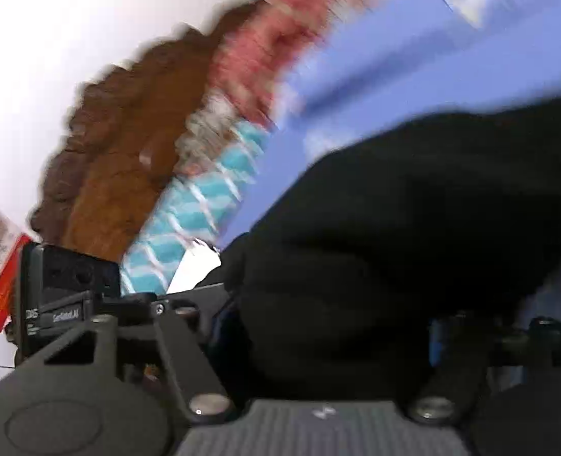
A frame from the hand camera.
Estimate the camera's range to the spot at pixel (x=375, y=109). About 49.0cm
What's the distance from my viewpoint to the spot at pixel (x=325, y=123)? About 65.1cm
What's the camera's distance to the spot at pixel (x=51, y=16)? About 110.1cm
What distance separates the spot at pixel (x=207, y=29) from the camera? About 133.2cm
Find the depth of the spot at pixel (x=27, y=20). About 105.7cm
